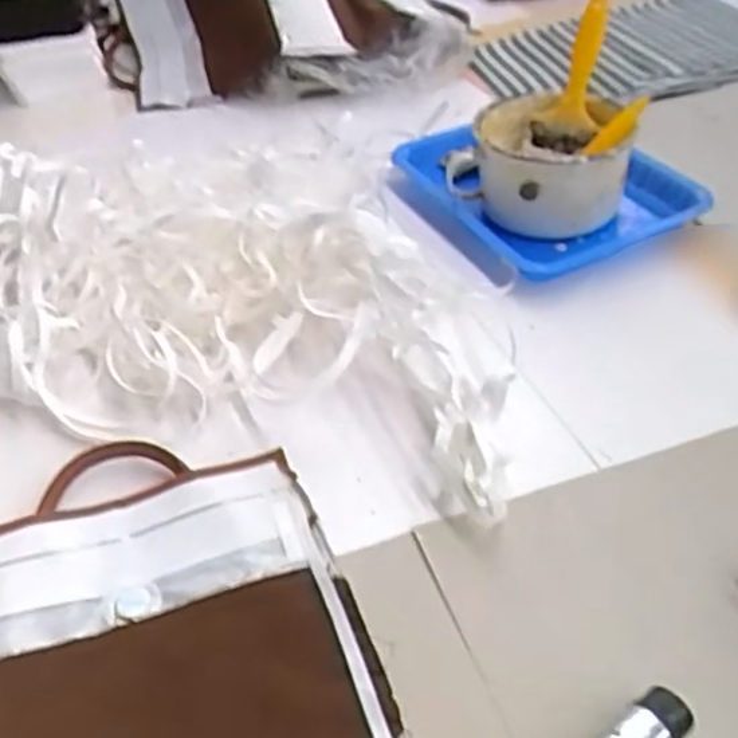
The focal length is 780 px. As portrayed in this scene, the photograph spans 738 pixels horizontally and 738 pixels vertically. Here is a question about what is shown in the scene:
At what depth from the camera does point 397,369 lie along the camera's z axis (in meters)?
0.628

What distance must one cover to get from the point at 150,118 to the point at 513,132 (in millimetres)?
540

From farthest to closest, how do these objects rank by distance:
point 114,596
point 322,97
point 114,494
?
point 322,97 → point 114,494 → point 114,596

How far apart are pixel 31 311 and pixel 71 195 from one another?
0.570 feet

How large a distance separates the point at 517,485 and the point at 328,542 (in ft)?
0.444

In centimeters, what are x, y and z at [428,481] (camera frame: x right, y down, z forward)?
(4.2, 7.8, 54.5)

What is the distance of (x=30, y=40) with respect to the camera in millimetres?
1085

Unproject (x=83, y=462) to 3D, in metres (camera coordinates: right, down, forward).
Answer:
(-0.202, 0.066, 0.555)

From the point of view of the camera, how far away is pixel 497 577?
1.580 feet

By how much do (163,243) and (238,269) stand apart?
0.089m

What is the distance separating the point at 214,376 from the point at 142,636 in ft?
0.712

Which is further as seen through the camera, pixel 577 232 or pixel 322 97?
pixel 322 97

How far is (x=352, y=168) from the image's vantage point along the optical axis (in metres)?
0.829

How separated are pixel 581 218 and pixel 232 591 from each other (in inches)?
17.57

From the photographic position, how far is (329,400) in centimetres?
59.0

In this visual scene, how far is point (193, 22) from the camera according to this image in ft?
3.694

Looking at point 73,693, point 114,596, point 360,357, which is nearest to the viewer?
point 73,693

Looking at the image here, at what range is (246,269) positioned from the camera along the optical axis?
2.160 ft

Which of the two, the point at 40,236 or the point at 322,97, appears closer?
the point at 40,236

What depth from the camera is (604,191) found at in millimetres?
687

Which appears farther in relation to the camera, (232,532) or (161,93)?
(161,93)

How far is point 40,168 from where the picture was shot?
786 mm

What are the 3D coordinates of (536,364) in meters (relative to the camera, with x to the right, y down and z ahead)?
(0.139, -0.004, 0.653)
